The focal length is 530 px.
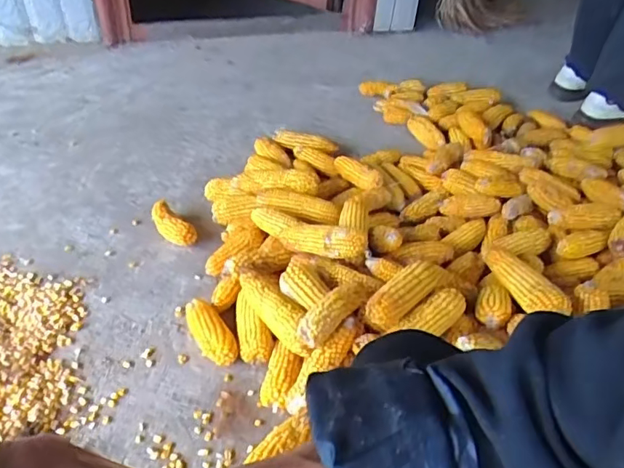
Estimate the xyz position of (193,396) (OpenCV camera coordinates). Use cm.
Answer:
(-17.4, 23.9, 78.2)

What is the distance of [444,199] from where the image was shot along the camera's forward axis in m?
1.15

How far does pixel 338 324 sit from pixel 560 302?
0.34 m

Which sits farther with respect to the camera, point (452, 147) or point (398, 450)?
point (452, 147)

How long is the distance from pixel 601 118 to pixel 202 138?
3.764 feet

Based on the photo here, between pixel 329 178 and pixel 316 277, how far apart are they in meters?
0.40

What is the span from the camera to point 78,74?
142.5 cm

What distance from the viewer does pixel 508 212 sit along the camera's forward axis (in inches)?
43.11

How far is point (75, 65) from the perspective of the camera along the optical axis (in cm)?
146.4

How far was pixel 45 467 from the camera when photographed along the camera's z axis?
0.723 feet

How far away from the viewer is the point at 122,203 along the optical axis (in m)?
1.11

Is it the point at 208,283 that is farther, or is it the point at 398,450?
the point at 208,283

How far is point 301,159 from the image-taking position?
1.24m

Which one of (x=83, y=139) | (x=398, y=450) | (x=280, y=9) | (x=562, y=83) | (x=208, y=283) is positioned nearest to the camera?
(x=398, y=450)

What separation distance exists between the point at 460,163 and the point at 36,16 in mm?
1204

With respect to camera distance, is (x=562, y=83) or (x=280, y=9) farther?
(x=280, y=9)

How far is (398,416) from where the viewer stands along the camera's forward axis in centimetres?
28.1

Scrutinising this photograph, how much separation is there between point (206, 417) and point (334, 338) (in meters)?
0.21

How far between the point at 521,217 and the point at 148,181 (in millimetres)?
799

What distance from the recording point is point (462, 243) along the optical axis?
103.5 cm

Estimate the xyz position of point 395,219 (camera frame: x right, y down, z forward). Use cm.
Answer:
(17.3, -2.9, 110.5)

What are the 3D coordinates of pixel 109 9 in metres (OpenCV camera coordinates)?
(-0.580, -0.643, 1.521)

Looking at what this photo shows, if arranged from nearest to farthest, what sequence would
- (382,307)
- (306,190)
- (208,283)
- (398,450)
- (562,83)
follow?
1. (398,450)
2. (382,307)
3. (208,283)
4. (306,190)
5. (562,83)
